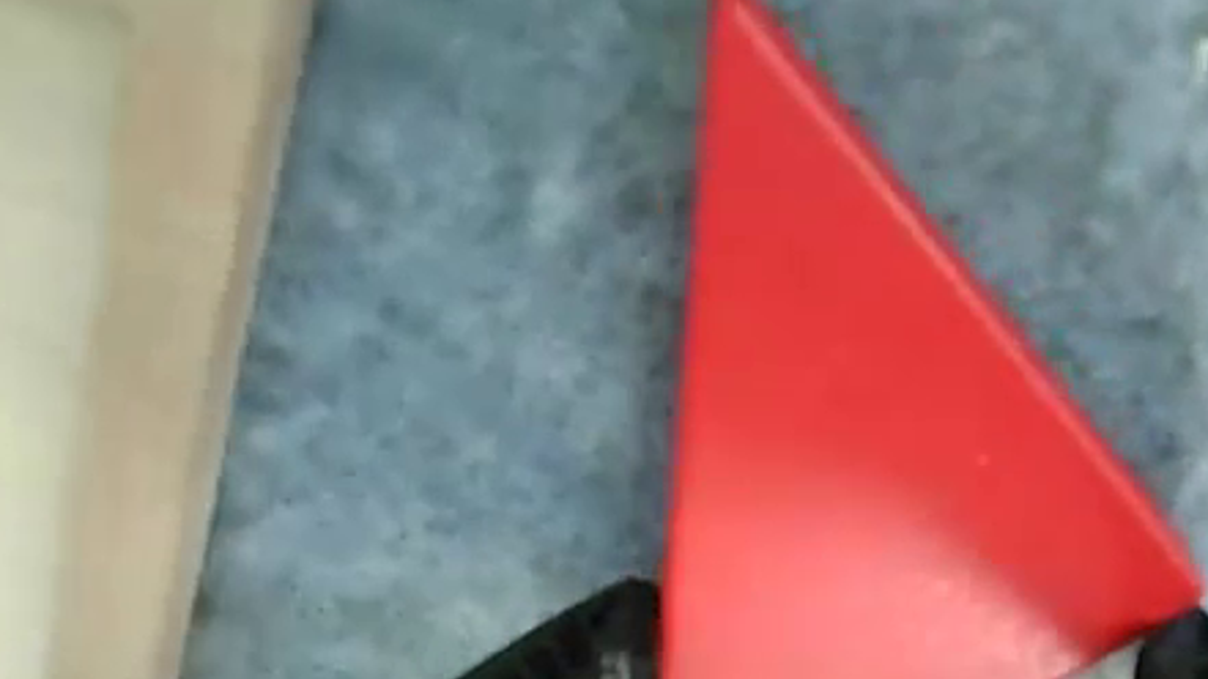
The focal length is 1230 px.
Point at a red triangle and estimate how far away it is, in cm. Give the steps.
Pixel: (910, 537)
Opposite edges: (678, 441), (1134, 477)
Size in pixels = √((1134 - 678)² + (477 - 441)²) = 457 px
Physical size ≈ 3.9 cm
Depth = focal length × physical size / size in pixels = 1230 × 3.9 / 457 = 10.5 cm
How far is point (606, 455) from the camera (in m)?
0.116
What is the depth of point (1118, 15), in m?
0.096
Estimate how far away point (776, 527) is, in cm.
10.7
